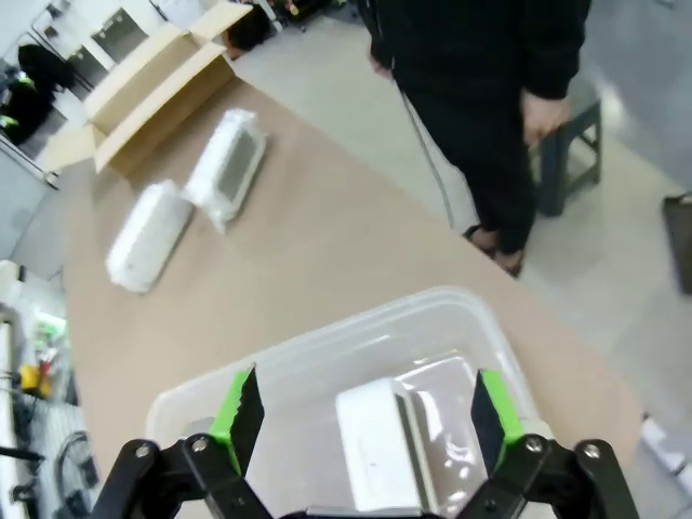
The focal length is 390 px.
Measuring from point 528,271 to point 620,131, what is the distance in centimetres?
79.1

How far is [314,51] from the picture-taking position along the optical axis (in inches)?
94.48

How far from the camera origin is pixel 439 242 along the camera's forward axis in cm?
41.7

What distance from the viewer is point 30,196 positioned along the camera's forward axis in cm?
336.2

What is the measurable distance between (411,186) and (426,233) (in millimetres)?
1213

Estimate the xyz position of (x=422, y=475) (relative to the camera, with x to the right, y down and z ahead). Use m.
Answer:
(0.061, 0.167, 0.284)

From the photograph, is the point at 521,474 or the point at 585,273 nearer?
the point at 521,474

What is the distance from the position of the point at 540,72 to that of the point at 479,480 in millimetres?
517

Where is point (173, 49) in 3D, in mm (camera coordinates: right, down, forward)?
(-458, -581, 859)

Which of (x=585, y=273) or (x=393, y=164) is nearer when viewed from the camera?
(x=585, y=273)

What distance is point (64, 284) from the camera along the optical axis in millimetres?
707

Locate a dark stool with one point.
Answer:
[568, 120]

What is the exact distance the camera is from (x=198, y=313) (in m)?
0.51

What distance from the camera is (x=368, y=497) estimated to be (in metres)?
0.26

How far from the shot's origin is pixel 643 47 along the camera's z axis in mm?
1411

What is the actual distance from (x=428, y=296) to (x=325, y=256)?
19.9 centimetres

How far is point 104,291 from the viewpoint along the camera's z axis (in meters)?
0.63
